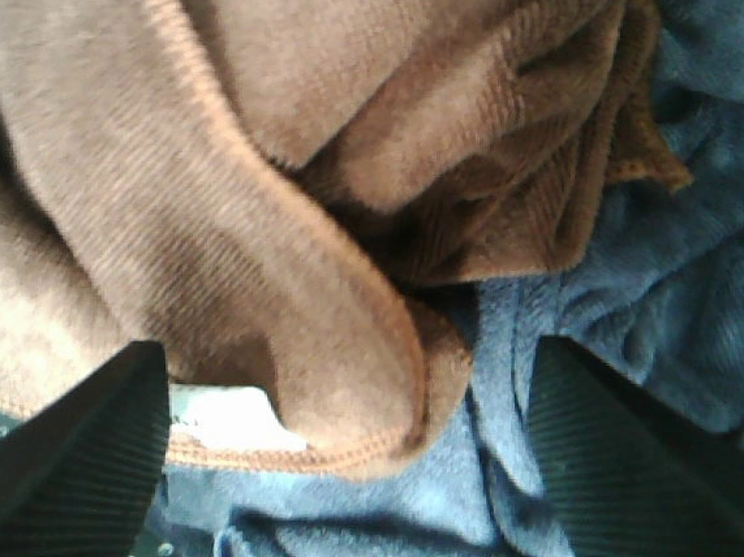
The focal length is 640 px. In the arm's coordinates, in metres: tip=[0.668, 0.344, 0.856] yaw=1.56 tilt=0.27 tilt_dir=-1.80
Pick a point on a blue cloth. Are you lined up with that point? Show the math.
Blue cloth: at (696, 259)
Going straight down, the gripper lands at: (355, 365)
Gap right in the image ≈ 0.071 m
Gap up in the image ≈ 0.012 m
Image right, in the arm's axes = (cos(yaw), sin(yaw)) = (cos(1.56), sin(1.56)) = (0.011, 1.000)
Image up, in the arm's axes = (-sin(yaw), cos(yaw)) = (-1.000, 0.011)
Move = gap right × image right + gap up × image up = 0.071 × (0.011, 1.000) + 0.012 × (-1.000, 0.011) = (-0.011, 0.071) m
Goal = tip + move = (0.668, 0.344) + (-0.011, 0.071) = (0.657, 0.415) m
Length of the move = √((-0.011)² + 0.071²) = 0.072 m
Lined up (within 0.02 m)? 0.072 ≥ 0.02, so no
